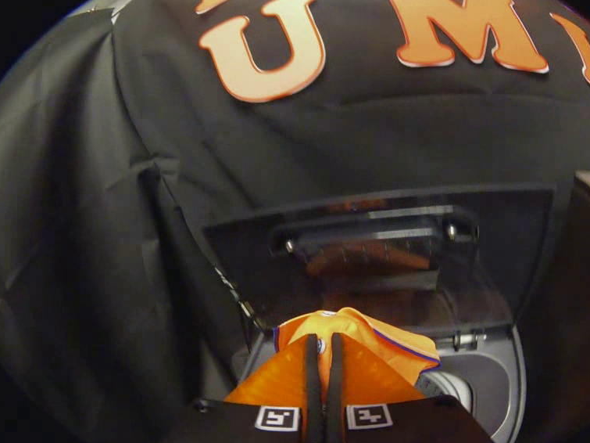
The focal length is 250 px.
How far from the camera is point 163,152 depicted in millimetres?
675

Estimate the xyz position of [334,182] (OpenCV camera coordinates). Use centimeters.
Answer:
(10.0, -11.6, 64.2)

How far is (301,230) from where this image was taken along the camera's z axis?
0.792 ft

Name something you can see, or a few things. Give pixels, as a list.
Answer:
- orange garment (385, 343)
- washing machine lid (380, 257)

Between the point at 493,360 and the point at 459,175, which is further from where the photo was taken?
the point at 459,175

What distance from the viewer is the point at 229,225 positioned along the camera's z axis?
265 millimetres

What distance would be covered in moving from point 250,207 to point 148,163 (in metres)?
0.375

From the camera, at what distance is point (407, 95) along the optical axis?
17.41 inches

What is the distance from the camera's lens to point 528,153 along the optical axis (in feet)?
1.252

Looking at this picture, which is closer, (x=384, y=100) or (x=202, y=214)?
(x=384, y=100)

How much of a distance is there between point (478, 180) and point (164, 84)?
946mm

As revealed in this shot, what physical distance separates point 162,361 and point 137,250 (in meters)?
0.405

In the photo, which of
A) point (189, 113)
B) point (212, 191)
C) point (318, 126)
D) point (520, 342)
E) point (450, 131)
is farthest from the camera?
point (212, 191)

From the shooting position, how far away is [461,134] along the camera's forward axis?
1.453ft

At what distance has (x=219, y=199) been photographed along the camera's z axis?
78.4cm

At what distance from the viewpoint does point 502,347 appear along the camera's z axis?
0.195 m

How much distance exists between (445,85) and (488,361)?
1.937 feet

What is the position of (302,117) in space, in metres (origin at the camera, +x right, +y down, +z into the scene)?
(0.011, -0.291, 0.563)
